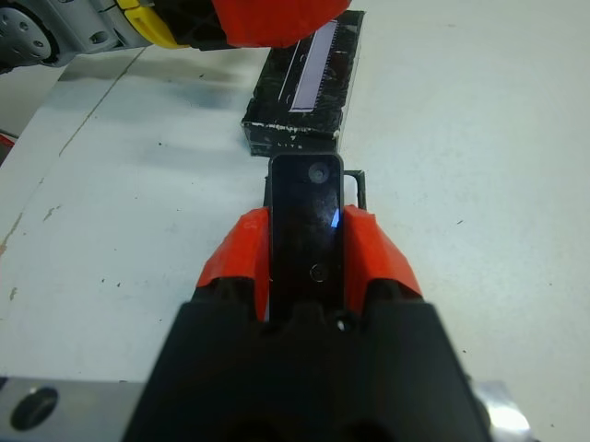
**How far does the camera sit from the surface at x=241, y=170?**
Maybe 17.2 centimetres.

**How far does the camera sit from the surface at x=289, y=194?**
Maybe 10.9 centimetres.

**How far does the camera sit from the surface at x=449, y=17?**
Maybe 22.6 centimetres.

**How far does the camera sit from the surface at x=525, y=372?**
Maybe 11.7 centimetres.

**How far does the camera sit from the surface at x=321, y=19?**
Maybe 11.3 centimetres.

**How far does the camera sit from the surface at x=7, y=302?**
Maybe 14.2 centimetres.

